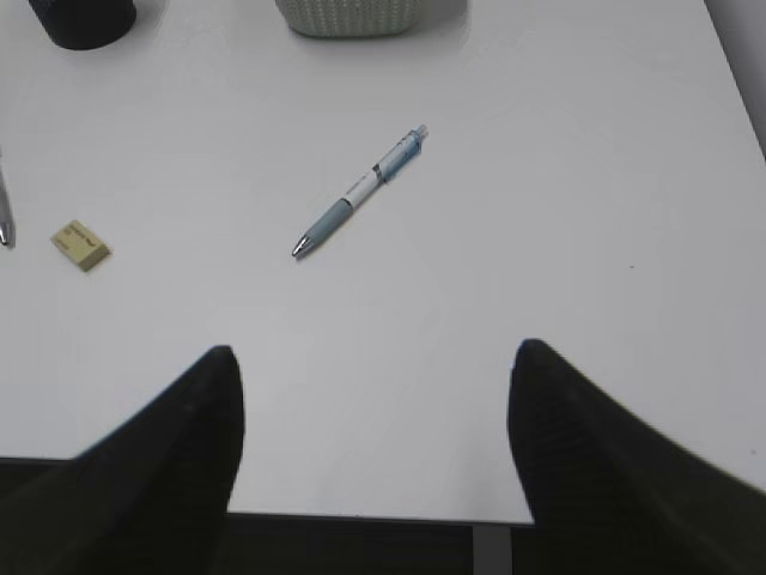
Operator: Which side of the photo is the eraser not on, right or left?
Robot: right
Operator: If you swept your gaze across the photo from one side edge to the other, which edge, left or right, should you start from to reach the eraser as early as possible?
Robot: left
